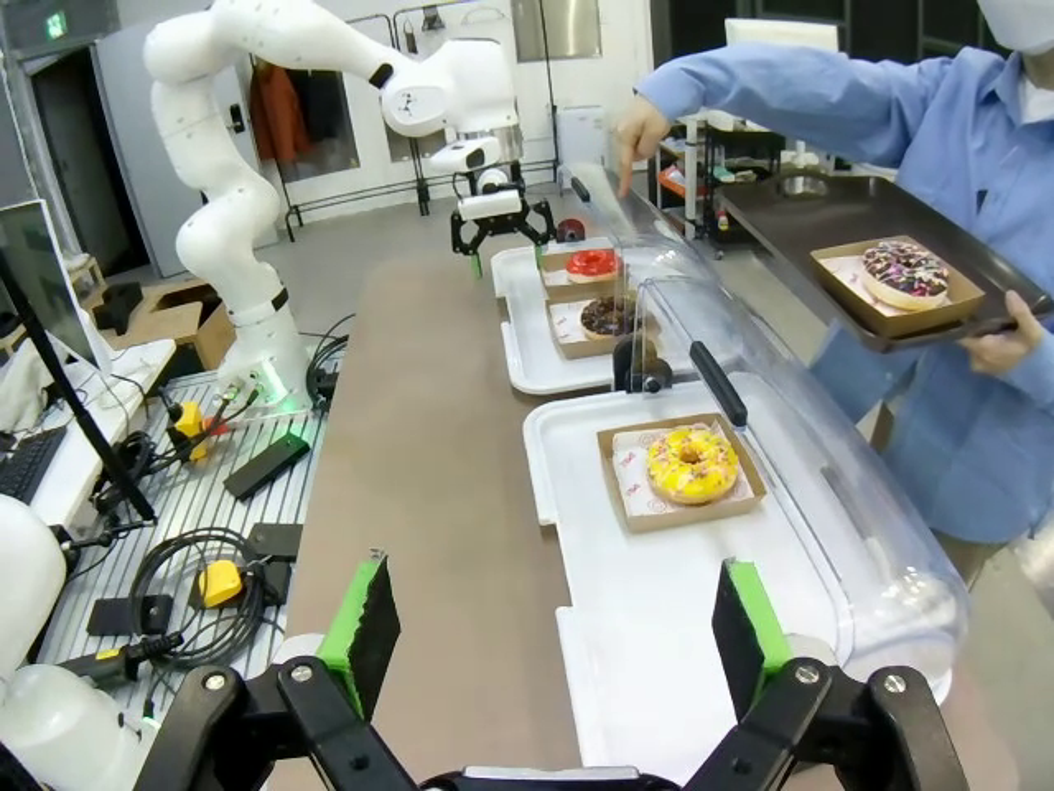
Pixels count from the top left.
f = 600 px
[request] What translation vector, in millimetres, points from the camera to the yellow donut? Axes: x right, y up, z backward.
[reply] (163, -55, -577)
